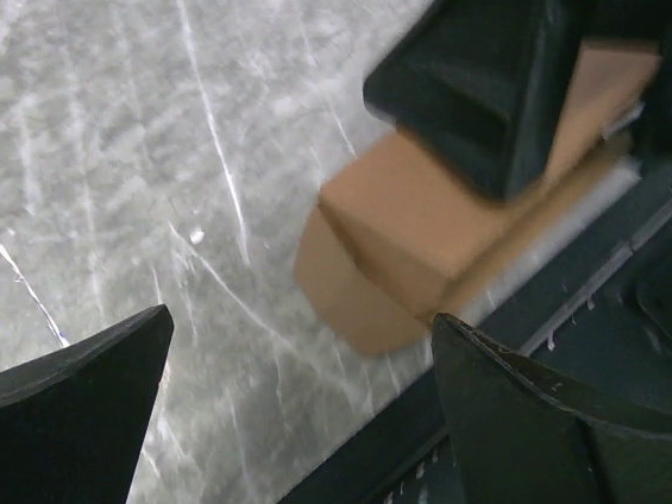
**Out of point <437, 250> and point <390, 109>, which is closer in?**
Point <437, 250>

**the depth at point <312, 348>?**
24.3 cm

**Check whether the distance from the camera to point <384, 18> exceeds 70 cm.**
No

**What's the distance from my viewpoint to point <5, 167>?**
25.0 cm

**distance camera point <240, 453>**
22.1 cm

**How far does point <286, 360> lie from the point of view of this shot?**
23.9 cm

